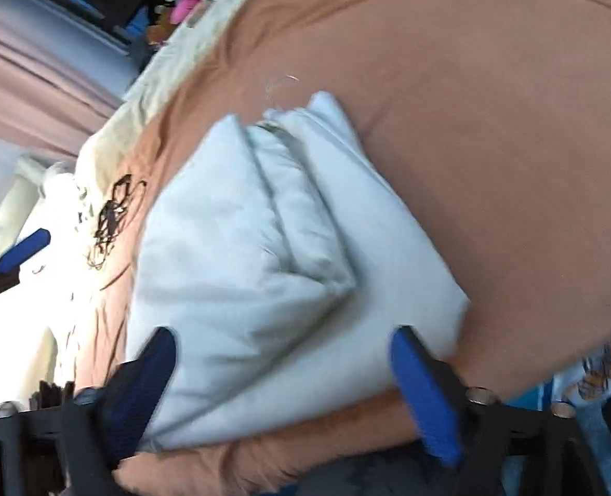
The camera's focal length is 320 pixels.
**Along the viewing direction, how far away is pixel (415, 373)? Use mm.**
86 mm.

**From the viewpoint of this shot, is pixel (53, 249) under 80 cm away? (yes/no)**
No.

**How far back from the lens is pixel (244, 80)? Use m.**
Pixel (244, 80) sits about 0.626 m away.

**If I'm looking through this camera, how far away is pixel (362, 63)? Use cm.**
It's 34.3 cm away.

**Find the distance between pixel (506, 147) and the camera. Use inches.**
The depth is 6.8 in.

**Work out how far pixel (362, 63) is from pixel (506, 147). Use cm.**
It's about 24.1 cm.

